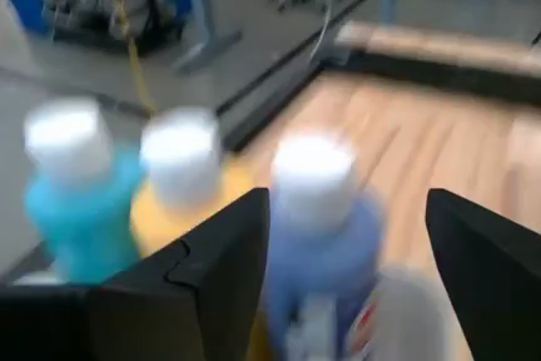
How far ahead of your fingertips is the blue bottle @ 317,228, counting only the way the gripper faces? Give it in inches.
0.7
